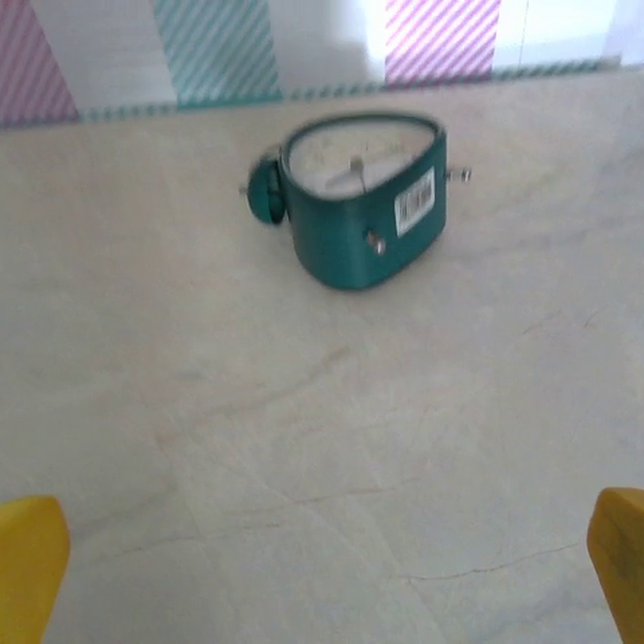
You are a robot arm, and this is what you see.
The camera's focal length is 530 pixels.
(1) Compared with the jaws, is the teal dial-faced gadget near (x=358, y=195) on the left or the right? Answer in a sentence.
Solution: From the hand's current position, the teal dial-faced gadget near (x=358, y=195) is to the right.
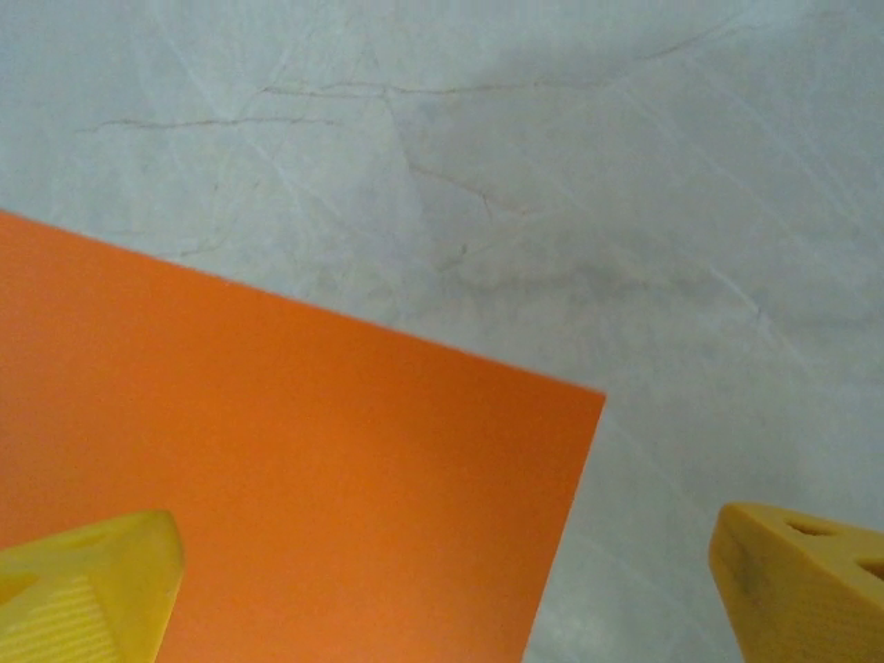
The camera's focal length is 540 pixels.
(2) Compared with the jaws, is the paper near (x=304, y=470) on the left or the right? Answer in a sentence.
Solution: From the hand's current position, the paper near (x=304, y=470) is to the left.
